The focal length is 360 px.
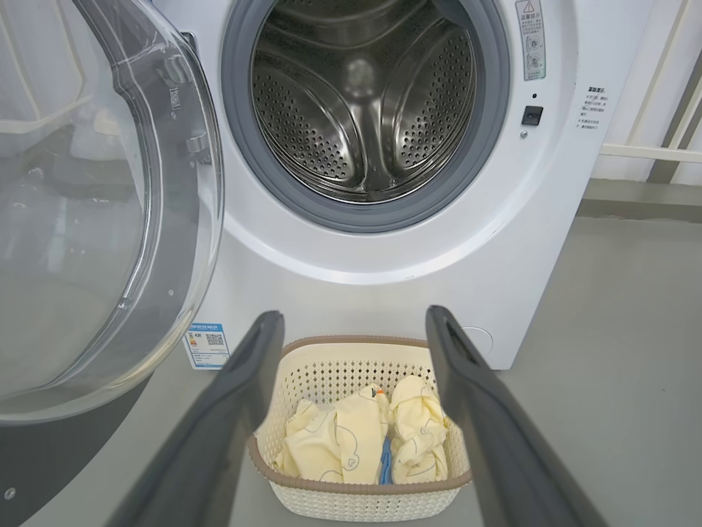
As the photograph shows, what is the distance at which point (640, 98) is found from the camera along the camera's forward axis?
1190 millimetres

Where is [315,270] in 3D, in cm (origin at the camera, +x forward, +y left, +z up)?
(52.1, 5.0, -1.1)

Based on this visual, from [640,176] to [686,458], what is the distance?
4.416 ft

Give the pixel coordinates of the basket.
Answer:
[358,497]

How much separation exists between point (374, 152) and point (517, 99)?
0.179 metres

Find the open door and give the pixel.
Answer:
(28, 219)

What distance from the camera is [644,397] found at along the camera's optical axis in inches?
24.22

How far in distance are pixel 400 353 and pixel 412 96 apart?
36.1 centimetres

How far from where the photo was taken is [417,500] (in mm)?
376

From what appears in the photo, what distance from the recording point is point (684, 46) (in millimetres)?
1098

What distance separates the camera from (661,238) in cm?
113.8

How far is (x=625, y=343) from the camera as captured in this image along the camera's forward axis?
0.731 meters

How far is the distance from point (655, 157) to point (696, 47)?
379 mm

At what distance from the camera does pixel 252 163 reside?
1.449 feet

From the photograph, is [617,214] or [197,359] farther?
[617,214]

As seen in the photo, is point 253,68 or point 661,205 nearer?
point 253,68

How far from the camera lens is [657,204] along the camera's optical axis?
1.256m

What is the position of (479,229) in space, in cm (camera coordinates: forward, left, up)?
(49.1, -17.8, 4.6)
